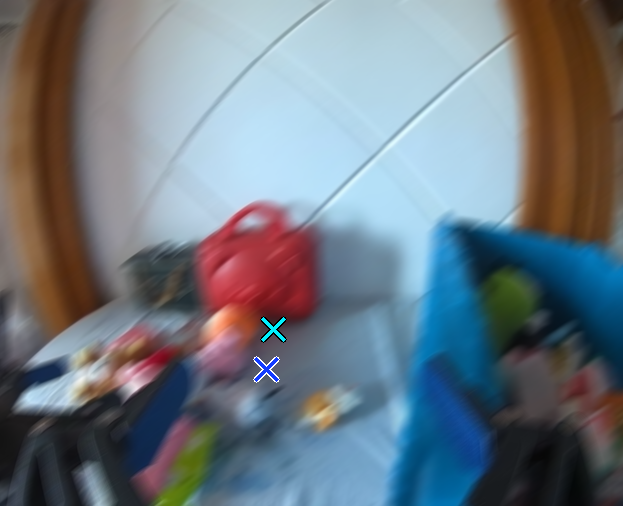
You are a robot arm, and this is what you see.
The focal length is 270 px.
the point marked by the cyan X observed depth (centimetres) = 67.4
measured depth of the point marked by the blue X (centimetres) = 53.5
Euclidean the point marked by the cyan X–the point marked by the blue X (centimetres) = 14.7
